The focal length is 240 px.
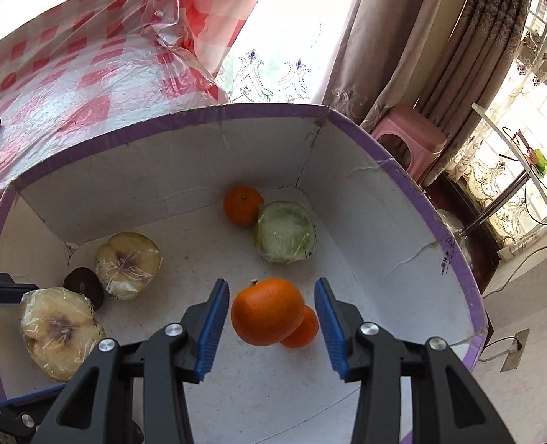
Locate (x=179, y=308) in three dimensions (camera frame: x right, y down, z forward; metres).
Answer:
(-0.083, 0.076, 0.188)

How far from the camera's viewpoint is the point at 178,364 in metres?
0.062

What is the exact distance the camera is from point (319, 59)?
0.835m

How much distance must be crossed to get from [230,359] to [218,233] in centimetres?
12.4

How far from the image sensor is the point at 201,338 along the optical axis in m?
0.074

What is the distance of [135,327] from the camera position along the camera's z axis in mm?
169

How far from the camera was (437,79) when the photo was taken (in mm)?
869

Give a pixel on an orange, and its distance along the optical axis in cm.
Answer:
[266,312], 10.2 cm

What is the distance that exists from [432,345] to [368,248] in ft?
0.533

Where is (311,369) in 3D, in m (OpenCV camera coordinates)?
(0.034, 0.131, 0.178)

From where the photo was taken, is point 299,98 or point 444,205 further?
point 444,205

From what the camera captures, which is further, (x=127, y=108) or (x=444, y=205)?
(x=444, y=205)

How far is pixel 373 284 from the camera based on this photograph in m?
0.219

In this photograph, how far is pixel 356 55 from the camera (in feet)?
2.281

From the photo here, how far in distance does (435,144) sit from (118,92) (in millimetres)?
1014

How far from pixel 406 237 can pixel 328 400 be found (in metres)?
0.161

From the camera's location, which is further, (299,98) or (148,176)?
(299,98)

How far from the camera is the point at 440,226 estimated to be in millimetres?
149
